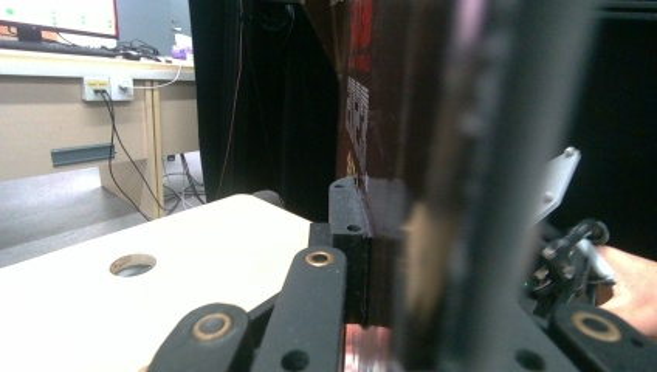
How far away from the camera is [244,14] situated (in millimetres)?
1274

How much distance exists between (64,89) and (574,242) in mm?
1478

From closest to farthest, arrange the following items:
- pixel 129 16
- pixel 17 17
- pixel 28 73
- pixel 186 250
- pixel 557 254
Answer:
1. pixel 557 254
2. pixel 186 250
3. pixel 28 73
4. pixel 17 17
5. pixel 129 16

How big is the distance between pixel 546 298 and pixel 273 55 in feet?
4.630

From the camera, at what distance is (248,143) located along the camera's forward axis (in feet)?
4.915

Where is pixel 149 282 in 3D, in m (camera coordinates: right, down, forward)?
(-0.197, 0.108, 0.368)

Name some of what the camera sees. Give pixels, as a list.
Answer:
- held magazine (465, 155)

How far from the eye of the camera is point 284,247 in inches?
18.58

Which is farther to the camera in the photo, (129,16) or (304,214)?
(129,16)

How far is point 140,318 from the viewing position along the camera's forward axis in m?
0.320

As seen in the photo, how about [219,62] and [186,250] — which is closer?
[186,250]

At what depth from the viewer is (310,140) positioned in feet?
4.912

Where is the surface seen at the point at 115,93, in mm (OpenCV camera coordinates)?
(-813, -349, 1272)

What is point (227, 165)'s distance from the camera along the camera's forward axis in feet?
4.763

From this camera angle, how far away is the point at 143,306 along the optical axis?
0.335 m

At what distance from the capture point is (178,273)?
38.9 centimetres

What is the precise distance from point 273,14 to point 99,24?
2.572ft

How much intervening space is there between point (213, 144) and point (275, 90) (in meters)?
0.366
